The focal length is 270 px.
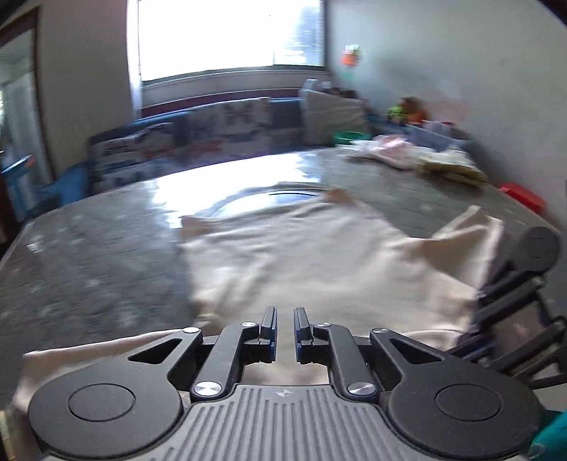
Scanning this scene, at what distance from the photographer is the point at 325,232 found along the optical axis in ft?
1.18

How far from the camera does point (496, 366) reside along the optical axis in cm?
12.0

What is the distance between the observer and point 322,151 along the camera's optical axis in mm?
695

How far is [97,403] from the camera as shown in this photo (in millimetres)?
43

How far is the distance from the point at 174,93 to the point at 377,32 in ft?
6.58

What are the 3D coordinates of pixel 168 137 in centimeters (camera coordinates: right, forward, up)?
(-80.1, 156.6, 76.4)

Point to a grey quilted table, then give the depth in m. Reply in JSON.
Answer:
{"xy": [106, 255], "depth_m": 0.323}

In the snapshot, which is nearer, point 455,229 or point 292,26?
point 455,229

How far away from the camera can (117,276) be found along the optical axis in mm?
288

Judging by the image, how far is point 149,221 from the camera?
40.0cm

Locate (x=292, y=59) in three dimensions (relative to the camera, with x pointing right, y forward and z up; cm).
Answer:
(8.2, 243.3, 215.2)

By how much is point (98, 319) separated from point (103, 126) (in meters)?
1.95

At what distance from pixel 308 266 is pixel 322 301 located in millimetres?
58

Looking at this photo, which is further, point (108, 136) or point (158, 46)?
point (158, 46)

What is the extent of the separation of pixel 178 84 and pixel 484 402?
2.74m

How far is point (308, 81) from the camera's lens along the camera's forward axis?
2005mm

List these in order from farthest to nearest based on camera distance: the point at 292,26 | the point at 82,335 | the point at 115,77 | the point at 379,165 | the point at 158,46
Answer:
1. the point at 292,26
2. the point at 158,46
3. the point at 115,77
4. the point at 379,165
5. the point at 82,335

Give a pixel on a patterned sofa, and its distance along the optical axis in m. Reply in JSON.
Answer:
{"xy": [198, 141], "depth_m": 1.661}

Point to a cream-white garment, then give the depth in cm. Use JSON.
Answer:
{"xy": [319, 262], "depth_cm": 30.9}

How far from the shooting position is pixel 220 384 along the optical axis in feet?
0.20
